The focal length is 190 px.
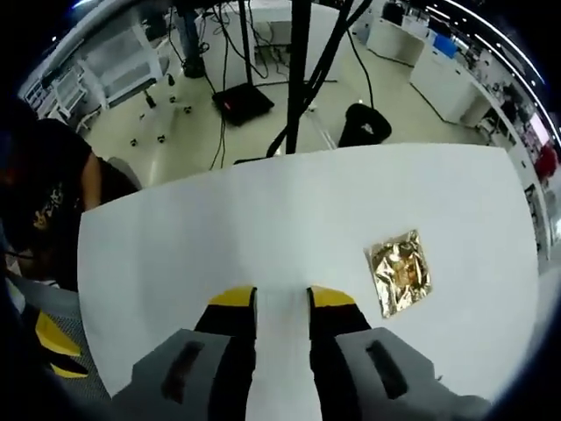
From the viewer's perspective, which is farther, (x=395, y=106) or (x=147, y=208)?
(x=395, y=106)

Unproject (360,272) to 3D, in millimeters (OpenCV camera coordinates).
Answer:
(63, 52, 133)

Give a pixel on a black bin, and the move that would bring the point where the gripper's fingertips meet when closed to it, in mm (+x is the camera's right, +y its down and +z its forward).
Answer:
[364,123], offset (461, -539, 789)

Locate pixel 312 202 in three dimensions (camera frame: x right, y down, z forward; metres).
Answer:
(0.026, -0.004, 0.155)

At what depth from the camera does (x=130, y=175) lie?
0.557 metres

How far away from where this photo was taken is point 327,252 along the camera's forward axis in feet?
0.457

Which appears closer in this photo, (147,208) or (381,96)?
(147,208)

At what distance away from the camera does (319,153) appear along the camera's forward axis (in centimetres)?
17.5

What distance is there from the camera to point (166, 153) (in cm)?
110.2

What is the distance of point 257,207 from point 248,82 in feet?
4.431

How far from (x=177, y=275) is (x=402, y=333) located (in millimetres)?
202

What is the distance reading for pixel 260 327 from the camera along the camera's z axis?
4.56 inches

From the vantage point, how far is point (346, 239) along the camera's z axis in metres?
0.143

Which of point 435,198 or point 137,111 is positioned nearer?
point 435,198

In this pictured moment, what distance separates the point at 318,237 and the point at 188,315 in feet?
0.405

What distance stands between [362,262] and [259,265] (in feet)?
0.271

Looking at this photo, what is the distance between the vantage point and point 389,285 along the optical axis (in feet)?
0.421

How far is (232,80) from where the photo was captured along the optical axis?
47.60 inches

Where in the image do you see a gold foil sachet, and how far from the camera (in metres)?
(400, 272), 0.133 metres
